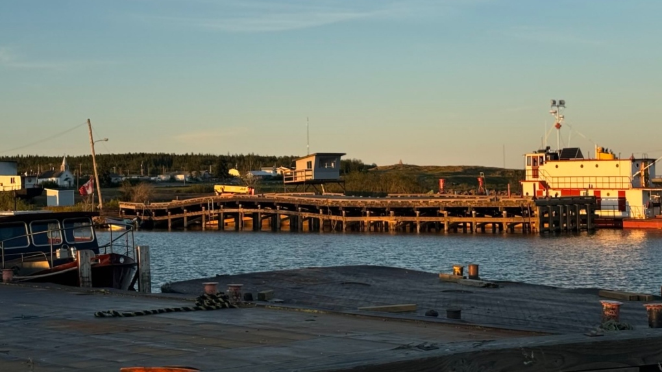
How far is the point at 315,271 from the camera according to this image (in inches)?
1145

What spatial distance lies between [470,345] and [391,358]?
1.15 metres

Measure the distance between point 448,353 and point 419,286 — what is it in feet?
59.4

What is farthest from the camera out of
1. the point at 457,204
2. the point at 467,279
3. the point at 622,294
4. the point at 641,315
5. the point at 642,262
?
the point at 457,204

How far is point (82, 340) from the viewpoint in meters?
11.8

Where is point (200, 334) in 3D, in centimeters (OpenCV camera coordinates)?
(-177, 200, 1198)

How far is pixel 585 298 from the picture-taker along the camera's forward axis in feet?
76.0

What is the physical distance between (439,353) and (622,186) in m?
70.5

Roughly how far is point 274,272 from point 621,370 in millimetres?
20342

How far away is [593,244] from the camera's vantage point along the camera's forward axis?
58.8 m

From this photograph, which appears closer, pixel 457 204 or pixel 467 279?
pixel 467 279

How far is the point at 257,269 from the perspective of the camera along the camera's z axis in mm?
43469

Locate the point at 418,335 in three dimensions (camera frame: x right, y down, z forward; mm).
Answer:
(1124, 1917, 11305)

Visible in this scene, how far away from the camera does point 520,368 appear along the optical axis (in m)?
8.13

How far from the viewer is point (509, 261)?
46.5 m

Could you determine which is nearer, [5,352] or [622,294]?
[5,352]

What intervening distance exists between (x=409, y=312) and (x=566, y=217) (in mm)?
56796

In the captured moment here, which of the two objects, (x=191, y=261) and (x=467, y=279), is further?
(x=191, y=261)

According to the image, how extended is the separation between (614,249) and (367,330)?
148ft

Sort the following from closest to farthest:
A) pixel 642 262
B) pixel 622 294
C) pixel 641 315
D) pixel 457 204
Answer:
pixel 641 315
pixel 622 294
pixel 642 262
pixel 457 204

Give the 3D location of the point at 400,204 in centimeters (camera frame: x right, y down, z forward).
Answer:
(593, 154, 7512)

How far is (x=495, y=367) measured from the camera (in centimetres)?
801

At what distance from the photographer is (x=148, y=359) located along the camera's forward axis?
10031 mm
